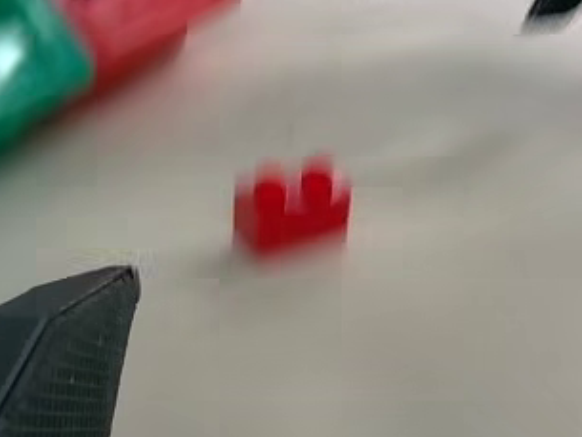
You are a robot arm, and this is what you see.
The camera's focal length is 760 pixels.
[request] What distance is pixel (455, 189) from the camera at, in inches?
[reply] It's 10.7 in away.
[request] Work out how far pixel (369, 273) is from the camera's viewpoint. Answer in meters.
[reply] Approximately 0.225 m.
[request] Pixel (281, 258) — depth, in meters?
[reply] Its depth is about 0.229 m.
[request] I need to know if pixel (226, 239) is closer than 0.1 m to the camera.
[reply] no
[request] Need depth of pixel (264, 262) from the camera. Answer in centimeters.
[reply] It's roughly 22.7 cm from the lens.
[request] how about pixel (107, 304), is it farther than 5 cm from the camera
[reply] yes
